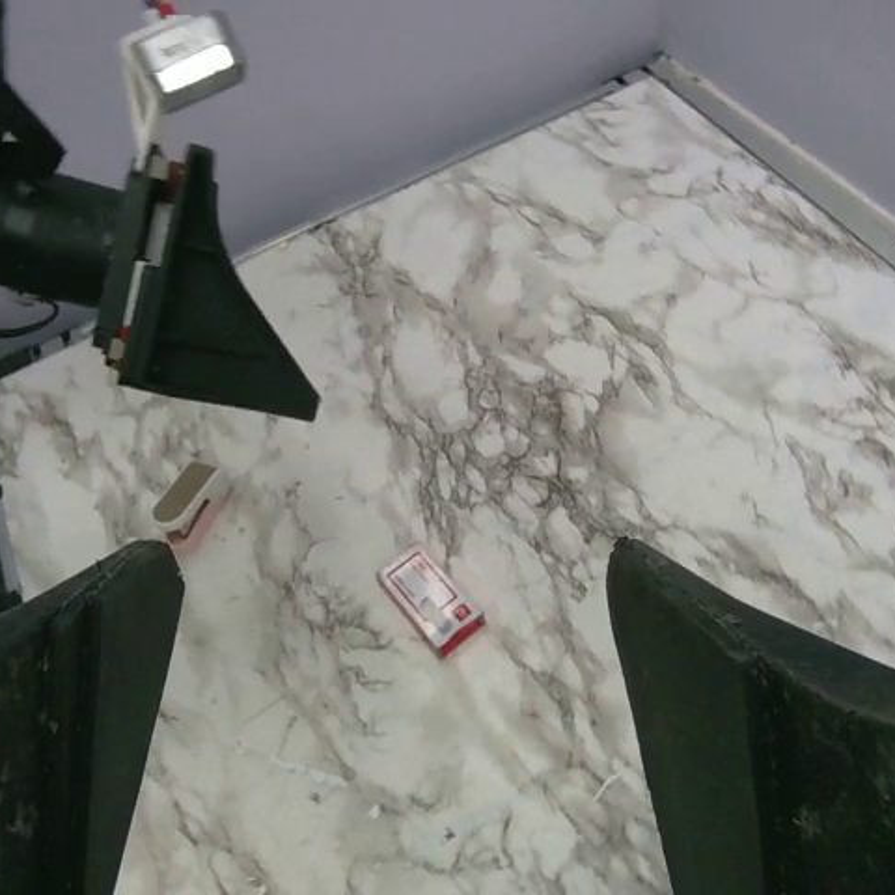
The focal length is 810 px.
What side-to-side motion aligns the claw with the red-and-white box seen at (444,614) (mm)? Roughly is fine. right: 22 millimeters
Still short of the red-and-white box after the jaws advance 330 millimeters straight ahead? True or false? false
